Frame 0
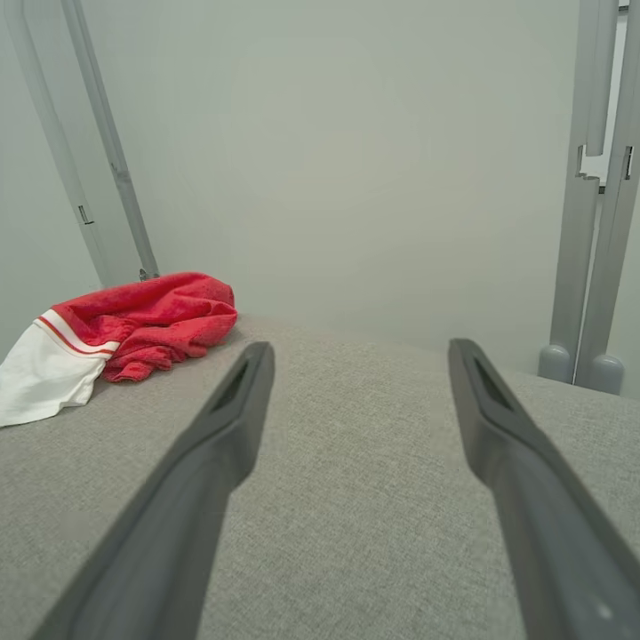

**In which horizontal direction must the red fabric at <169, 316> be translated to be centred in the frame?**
right

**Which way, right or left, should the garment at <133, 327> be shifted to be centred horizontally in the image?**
right

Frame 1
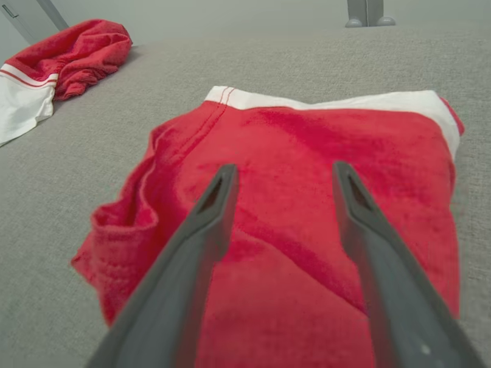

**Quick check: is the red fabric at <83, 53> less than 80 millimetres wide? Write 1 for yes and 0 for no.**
0

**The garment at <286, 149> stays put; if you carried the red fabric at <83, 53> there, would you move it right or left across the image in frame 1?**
right

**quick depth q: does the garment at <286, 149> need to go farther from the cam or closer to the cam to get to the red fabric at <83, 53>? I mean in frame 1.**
farther

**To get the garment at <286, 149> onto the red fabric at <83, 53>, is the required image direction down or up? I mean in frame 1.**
up

